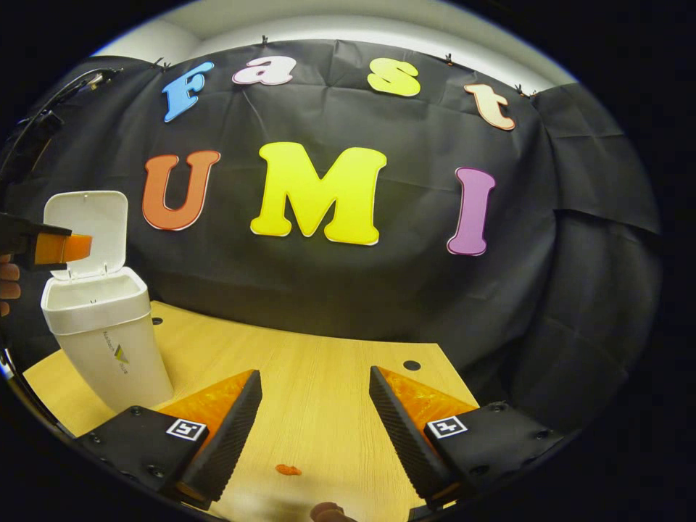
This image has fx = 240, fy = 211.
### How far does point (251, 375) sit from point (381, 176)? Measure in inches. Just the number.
24.5

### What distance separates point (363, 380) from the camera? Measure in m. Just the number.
0.519

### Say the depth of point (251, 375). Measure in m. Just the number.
0.125

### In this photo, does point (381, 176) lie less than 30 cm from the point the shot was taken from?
No.

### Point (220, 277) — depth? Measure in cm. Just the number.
65.5

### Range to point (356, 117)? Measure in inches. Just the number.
23.5

